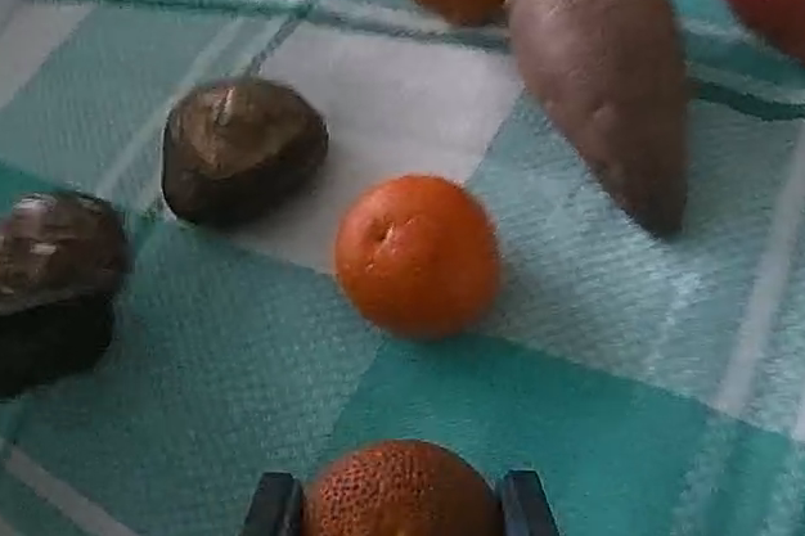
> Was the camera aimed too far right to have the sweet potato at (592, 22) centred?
no
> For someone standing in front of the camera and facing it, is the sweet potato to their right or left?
left
